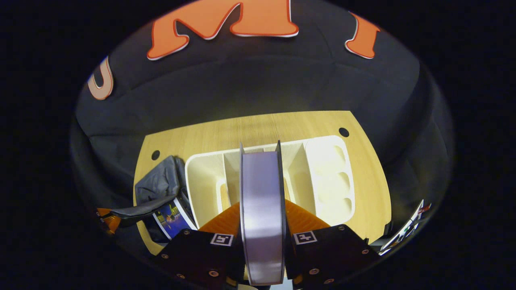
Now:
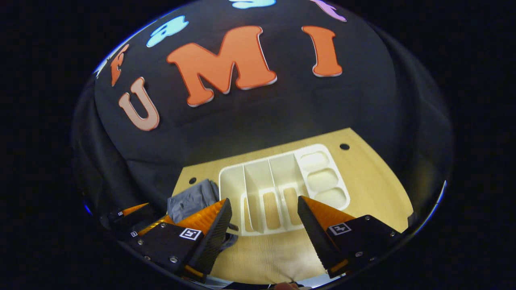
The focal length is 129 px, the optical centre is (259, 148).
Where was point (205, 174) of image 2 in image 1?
[170, 147]
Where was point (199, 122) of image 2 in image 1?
[162, 81]
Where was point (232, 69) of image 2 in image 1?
[232, 10]
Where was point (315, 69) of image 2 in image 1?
[349, 43]
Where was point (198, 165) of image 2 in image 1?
[162, 133]
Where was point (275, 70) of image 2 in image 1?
[299, 24]
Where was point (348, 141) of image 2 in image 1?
[348, 127]
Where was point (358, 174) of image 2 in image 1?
[352, 170]
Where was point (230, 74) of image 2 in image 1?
[226, 15]
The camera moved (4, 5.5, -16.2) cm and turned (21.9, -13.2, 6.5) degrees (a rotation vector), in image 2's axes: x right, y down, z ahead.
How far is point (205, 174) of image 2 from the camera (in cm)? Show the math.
In image 1: (170, 147)
Lens distortion: too large to triangulate
Depth by eye ≈ 67.0 cm
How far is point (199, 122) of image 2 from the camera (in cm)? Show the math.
In image 1: (162, 81)
Lens distortion: too large to triangulate
Depth by eye ≈ 52.0 cm
